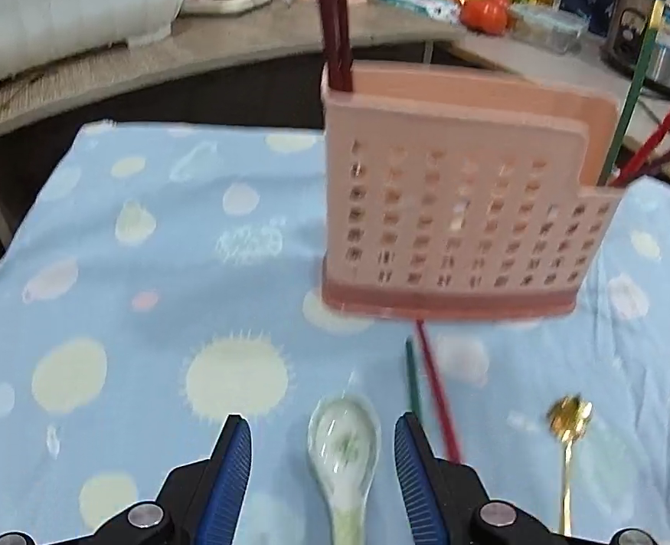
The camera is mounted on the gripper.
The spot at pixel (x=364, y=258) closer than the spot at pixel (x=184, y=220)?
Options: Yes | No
Yes
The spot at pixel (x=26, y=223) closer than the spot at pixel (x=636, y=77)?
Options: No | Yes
No
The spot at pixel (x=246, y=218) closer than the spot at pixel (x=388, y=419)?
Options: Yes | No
No
